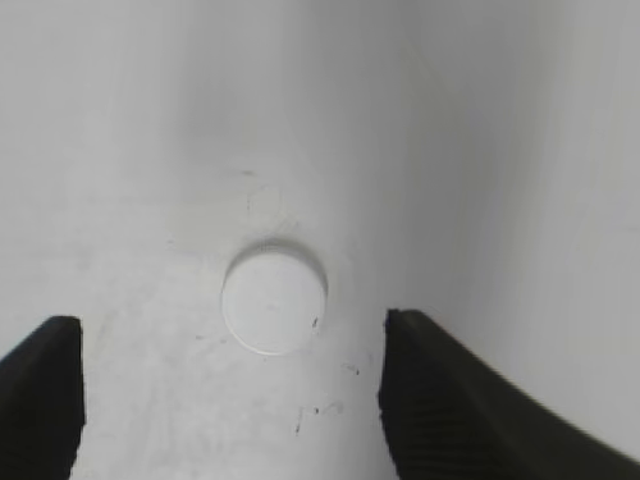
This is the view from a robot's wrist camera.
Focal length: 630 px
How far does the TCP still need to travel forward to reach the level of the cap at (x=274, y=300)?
3.7in.
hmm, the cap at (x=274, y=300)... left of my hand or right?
Right.
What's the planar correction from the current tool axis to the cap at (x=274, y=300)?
Right 0.6in, down 1.7in.
